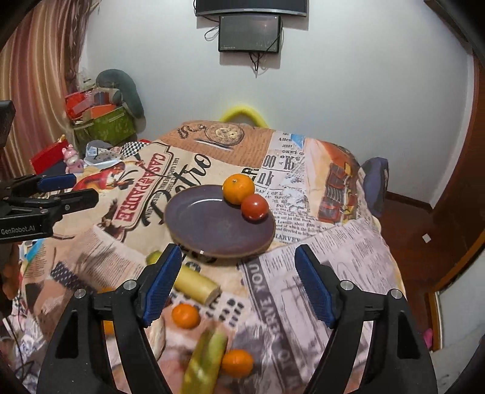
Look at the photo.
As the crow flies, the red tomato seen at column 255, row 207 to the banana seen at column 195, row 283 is 0.166 m.
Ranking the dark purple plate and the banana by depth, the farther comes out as the dark purple plate.
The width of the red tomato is 0.050 m.
